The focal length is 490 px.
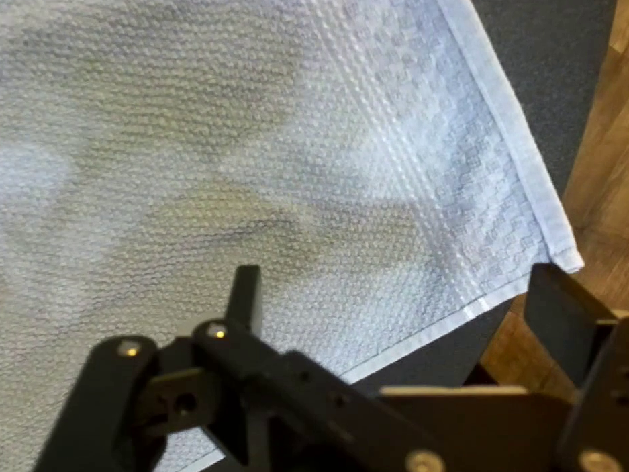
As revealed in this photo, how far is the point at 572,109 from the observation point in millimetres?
263

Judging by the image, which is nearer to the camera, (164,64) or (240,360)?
(240,360)

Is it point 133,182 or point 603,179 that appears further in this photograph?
point 603,179

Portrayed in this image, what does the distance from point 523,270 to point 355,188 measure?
0.351 feet

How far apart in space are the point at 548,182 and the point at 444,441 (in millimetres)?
217

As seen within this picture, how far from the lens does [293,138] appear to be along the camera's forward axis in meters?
0.24

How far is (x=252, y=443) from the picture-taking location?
0.10 meters

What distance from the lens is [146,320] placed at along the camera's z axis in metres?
0.26

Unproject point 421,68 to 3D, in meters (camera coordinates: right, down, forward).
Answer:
(0.052, -0.083, 0.243)

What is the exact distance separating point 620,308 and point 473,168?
4.338 ft

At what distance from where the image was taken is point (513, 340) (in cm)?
130.0

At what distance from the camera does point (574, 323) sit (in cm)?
13.6

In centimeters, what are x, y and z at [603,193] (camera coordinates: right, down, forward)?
(73.0, -10.7, 125.8)

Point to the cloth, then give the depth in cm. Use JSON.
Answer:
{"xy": [156, 195], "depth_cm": 24.2}

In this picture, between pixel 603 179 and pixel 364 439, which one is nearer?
pixel 364 439

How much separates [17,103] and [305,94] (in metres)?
0.13

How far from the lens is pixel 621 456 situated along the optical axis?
7.1 centimetres

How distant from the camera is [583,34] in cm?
25.4
